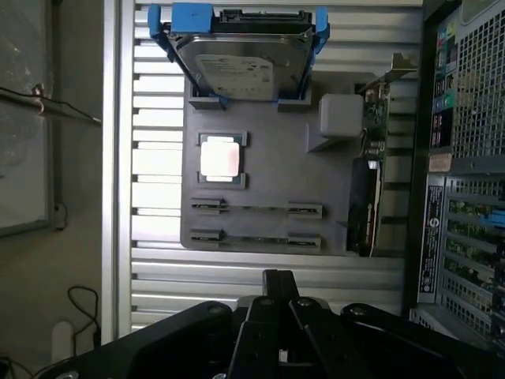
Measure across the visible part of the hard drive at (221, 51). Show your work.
Physical span ≈ 11.1 cm
Edge pixels: (164, 50), (315, 54)
Span in the image = sqrt((315 - 164)^2 + (54 - 50)^2) = 151 px
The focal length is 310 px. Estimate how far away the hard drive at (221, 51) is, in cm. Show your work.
Depth = focal length * physical span / span in the image = 310 * 11.1 / 151 = 22.8 cm
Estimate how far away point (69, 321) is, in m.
1.271
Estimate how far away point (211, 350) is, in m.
0.099
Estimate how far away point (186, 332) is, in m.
0.092
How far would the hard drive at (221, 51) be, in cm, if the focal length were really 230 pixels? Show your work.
Depth = focal length * physical span / span in the image = 230 * 11.1 / 151 = 16.9 cm
